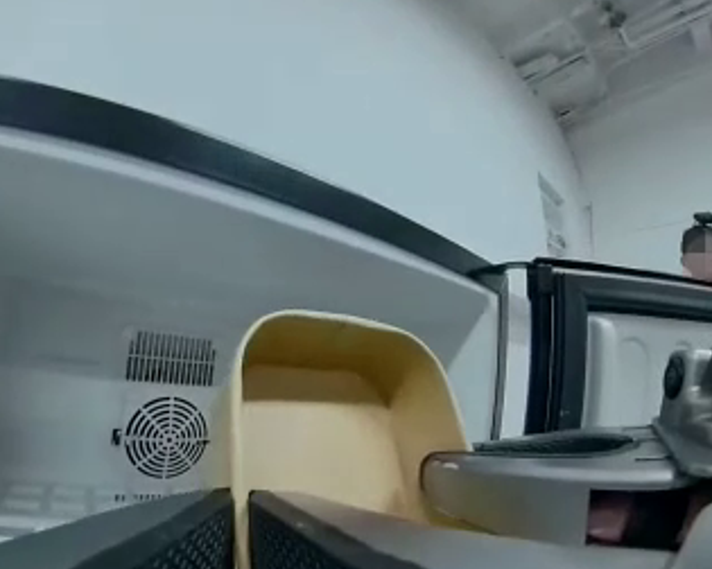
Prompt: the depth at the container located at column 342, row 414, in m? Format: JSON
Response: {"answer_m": 0.155}

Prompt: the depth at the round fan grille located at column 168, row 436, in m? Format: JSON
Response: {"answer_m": 0.260}

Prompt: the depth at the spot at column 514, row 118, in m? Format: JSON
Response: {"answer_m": 1.771}

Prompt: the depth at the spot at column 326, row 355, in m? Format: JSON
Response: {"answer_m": 0.152}

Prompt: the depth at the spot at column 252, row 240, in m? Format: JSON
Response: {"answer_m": 0.159}

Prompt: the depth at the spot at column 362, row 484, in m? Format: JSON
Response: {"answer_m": 0.147}

